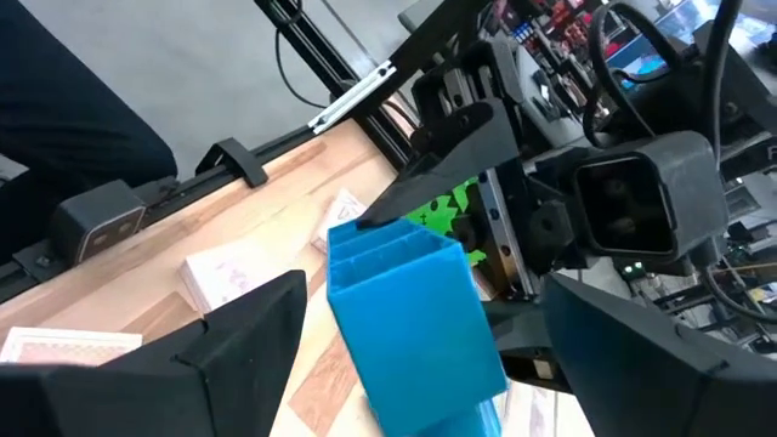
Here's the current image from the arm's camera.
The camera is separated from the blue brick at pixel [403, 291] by 8.8 centimetres.
